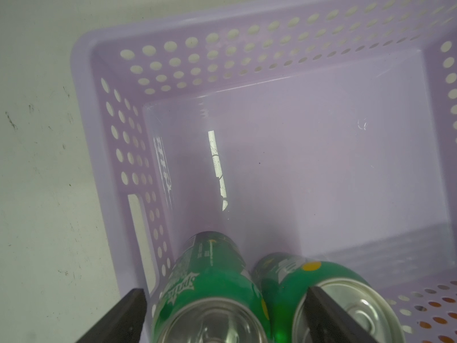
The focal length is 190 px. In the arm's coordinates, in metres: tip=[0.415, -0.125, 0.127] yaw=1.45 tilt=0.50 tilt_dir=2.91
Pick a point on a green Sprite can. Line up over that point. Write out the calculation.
Green Sprite can: pixel (212, 306)
Where the gripper would land: (214, 291)
Gap right in the picture ~ -0.002 m
Gap up in the picture ~ -0.004 m
Picture right, in the arm's axes = (cos(yaw), sin(yaw)) = (cos(1.45), sin(1.45)) = (0.121, 0.993)
Picture up, in the arm's axes = (-sin(yaw), cos(yaw)) = (-0.993, 0.121)
Move = gap right * picture right + gap up * picture up = -0.002 * (0.121, 0.993) + (-0.004) * (-0.993, 0.121) = (0.004, -0.002) m
New position = tip + move = (0.415, -0.125) + (0.004, -0.002) = (0.419, -0.127) m
Length of the move = sqrt(0.004**2 + (-0.002)**2) = 0.004 m
Lined up before moving (within 0.02 m)? 0.004 < 0.02, so yes
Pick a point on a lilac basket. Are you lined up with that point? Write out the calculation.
Lilac basket: pixel (312, 99)
Where the gripper would land: (214, 291)
Gap right in the picture ~ 0.111 m
Gap up in the picture ~ 0.135 m
Picture right, in the arm's axes = (cos(yaw), sin(yaw)) = (cos(1.45), sin(1.45)) = (0.121, 0.993)
Picture up, in the arm's axes = (-sin(yaw), cos(yaw)) = (-0.993, 0.121)
Move = gap right * picture right + gap up * picture up = 0.111 * (0.121, 0.993) + 0.135 * (-0.993, 0.121) = (-0.121, 0.127) m
New position = tip + move = (0.415, -0.125) + (-0.121, 0.127) = (0.294, 0.002) m
Length of the move = sqrt((-0.121)**2 + 0.127**2) = 0.175 m
Lined up (within 0.02 m)? 0.175 >= 0.02, so no
